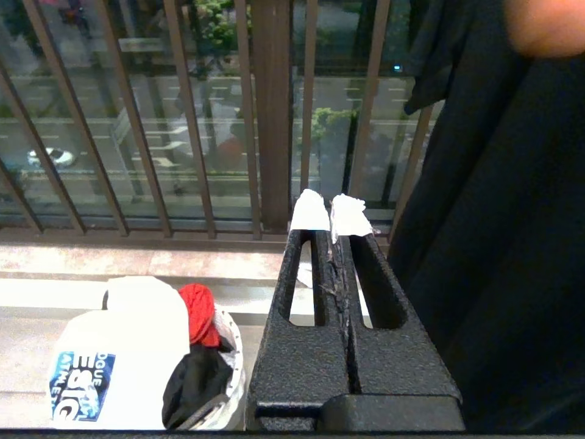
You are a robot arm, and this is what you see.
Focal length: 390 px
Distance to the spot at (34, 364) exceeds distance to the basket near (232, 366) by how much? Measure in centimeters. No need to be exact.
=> 32
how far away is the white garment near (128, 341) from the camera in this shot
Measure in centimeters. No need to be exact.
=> 85
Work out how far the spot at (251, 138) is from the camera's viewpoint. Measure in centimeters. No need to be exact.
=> 91
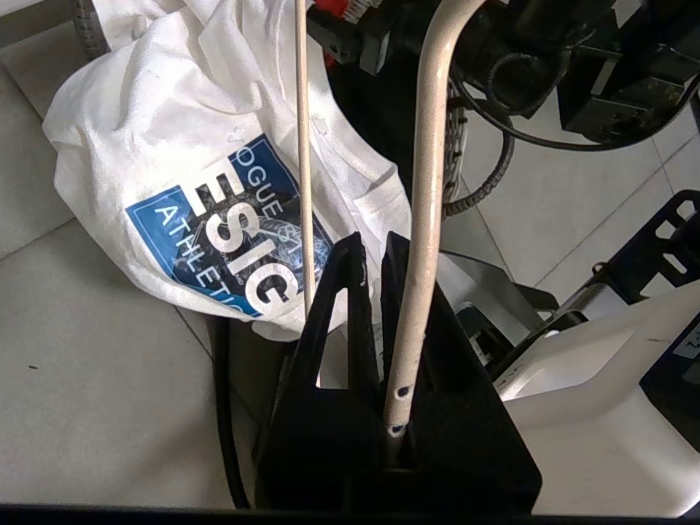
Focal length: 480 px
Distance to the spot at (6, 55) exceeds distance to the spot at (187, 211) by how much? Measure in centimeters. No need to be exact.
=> 25
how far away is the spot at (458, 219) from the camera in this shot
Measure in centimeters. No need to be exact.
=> 99
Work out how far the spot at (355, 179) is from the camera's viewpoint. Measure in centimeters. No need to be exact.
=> 51
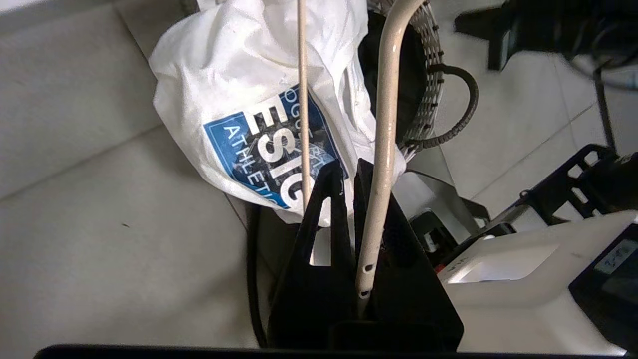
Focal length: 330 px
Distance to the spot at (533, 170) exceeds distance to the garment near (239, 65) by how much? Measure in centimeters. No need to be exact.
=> 82
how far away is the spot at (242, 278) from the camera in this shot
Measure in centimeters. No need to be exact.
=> 80
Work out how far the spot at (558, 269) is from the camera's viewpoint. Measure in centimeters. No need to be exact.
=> 27
